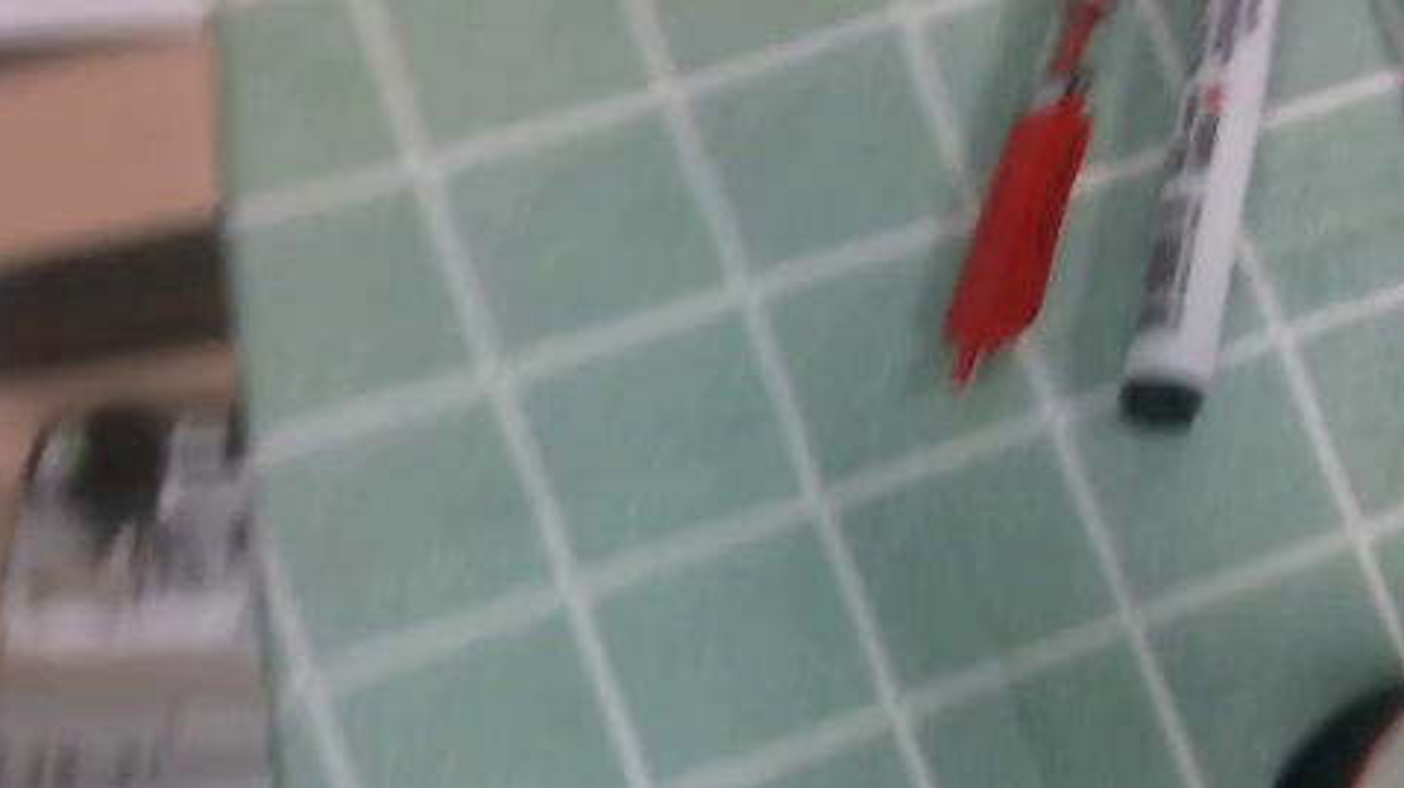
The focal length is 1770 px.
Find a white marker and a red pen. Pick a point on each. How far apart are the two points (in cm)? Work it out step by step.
White marker: pixel (1223, 103), depth ≈ 33.1 cm
Red pen: pixel (995, 309), depth ≈ 32.4 cm
Offset in the image plane ≈ 5.8 cm
Depth offset = 33.1 − 32.4 = 0.7 cm
Distance = √(offset in the image plane² + depth offset²) = √(5.8² + 0.7²) = 5.8 cm
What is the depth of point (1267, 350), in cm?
33.6
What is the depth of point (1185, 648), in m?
0.326
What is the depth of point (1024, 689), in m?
0.322
